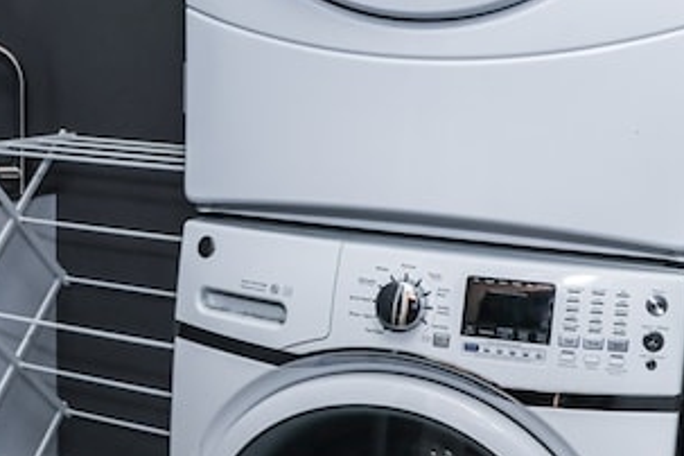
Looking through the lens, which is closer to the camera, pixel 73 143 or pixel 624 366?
pixel 624 366

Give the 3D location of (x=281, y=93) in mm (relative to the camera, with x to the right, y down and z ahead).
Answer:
(-94, -208, 1386)

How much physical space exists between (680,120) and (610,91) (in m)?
0.10

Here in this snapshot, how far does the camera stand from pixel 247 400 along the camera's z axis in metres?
1.42

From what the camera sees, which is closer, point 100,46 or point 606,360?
point 606,360

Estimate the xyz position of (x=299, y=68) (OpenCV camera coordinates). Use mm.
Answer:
(-65, -243, 1369)

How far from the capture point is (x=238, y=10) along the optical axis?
4.58 feet

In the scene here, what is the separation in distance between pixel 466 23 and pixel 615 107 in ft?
0.77

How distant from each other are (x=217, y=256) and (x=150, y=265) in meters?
0.87

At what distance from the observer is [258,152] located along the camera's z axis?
1.42 meters

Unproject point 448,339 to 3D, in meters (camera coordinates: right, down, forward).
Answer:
(0.15, 0.16, 1.29)

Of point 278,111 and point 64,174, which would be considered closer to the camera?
point 278,111

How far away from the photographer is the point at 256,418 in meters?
1.38

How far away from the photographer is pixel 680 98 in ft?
3.96

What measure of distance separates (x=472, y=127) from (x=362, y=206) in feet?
0.68

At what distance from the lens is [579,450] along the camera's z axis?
1.26 m

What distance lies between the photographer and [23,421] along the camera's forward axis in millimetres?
2278

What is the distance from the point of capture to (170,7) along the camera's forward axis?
7.00ft

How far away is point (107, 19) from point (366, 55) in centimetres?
111

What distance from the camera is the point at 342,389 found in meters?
1.31

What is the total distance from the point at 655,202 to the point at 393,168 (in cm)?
37
